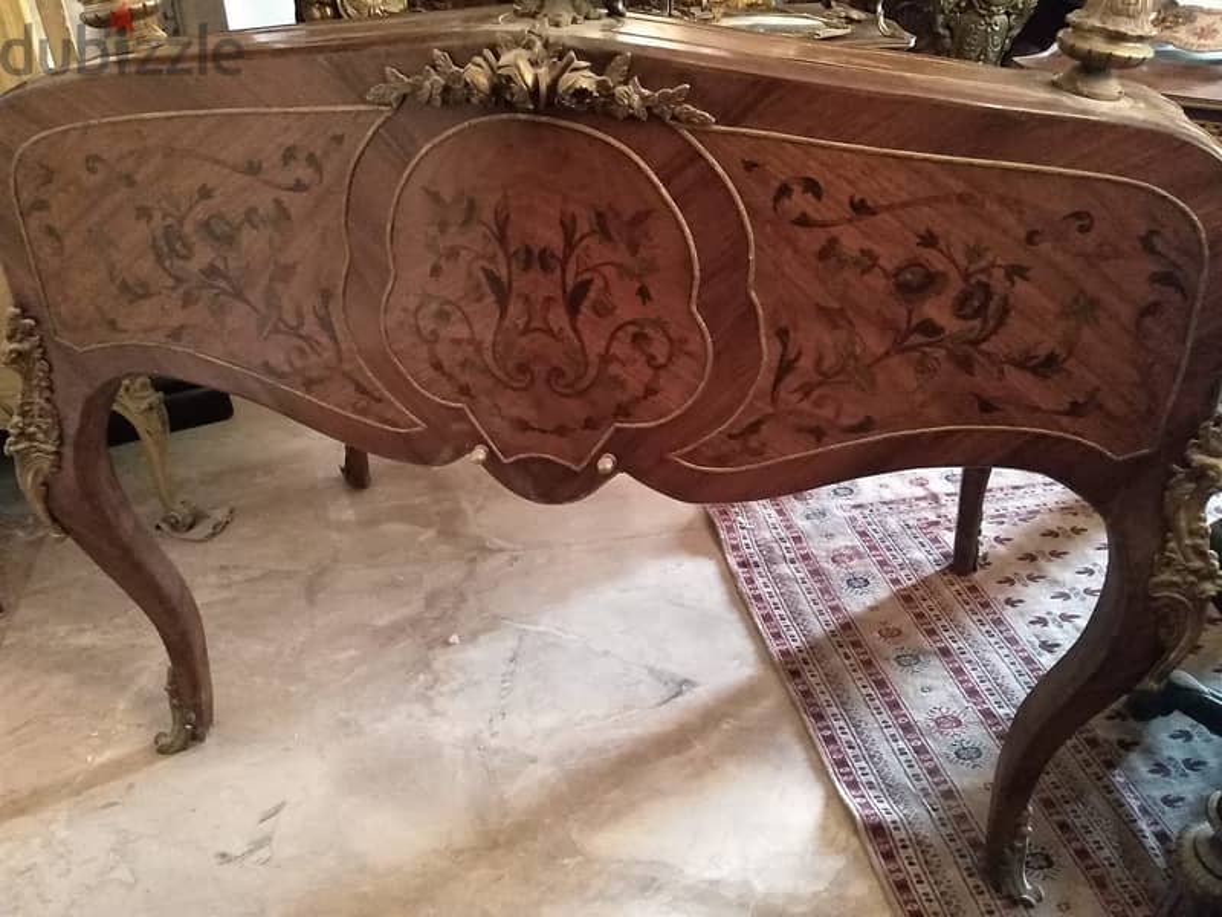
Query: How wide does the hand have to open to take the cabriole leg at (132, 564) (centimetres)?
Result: 7.4
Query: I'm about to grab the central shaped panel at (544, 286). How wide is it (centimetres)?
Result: 35.3
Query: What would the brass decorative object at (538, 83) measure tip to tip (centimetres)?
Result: 30.6
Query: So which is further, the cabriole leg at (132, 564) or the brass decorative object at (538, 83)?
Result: cabriole leg
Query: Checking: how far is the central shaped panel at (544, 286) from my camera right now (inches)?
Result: 64.2
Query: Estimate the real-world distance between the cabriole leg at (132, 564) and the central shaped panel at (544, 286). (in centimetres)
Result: 72.2
